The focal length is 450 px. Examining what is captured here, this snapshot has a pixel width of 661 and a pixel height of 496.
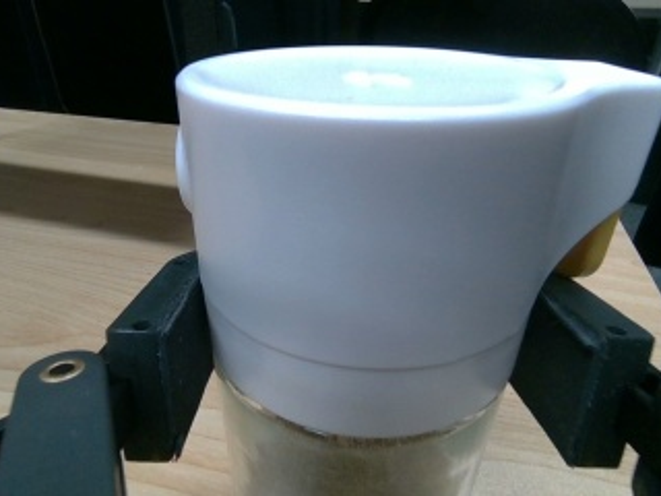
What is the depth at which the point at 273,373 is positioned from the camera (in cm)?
6.8

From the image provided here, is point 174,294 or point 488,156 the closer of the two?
point 488,156

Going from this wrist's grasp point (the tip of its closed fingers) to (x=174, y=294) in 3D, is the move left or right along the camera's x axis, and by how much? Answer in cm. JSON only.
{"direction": "left", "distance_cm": 3.1}

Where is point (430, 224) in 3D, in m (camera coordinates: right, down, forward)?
(0.012, -0.003, 0.053)

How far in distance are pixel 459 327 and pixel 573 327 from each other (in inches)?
0.84

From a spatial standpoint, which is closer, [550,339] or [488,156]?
[488,156]

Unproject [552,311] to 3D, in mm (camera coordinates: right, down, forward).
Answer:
(37, 10, 75)

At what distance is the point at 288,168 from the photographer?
0.170 ft

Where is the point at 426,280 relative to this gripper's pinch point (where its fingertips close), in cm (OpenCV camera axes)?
(0.7, -0.2, -5.6)

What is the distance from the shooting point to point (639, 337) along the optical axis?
0.215 feet

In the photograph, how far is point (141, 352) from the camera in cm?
6.4

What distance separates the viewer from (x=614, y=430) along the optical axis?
7.0 cm

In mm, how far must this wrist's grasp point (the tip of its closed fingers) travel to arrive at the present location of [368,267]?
57

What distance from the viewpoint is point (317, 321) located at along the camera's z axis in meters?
0.061

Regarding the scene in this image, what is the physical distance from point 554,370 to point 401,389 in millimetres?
28

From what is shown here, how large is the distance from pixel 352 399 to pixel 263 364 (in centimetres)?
1.5

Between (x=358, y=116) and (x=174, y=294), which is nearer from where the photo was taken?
(x=358, y=116)

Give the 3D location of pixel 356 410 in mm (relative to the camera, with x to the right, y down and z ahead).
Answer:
(4, 24, 67)

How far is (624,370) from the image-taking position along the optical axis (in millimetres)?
66

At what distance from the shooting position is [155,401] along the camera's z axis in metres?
0.067

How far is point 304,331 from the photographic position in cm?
6.2

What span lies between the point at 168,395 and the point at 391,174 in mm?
47

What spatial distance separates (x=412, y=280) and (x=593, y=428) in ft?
0.131
